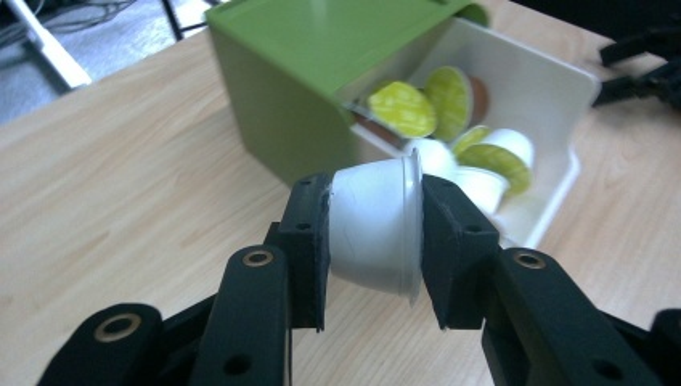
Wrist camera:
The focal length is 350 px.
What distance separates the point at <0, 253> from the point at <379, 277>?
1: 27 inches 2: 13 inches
2: 13 inches
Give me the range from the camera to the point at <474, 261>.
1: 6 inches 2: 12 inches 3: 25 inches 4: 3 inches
4: 3 inches
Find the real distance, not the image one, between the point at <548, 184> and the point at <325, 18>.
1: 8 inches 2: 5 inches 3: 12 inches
1: 8 inches
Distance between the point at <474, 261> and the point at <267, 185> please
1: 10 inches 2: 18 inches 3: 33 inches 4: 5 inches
1: 10 inches
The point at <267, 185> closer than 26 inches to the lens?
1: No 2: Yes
2: Yes
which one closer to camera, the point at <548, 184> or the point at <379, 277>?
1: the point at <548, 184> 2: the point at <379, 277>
2: the point at <379, 277>
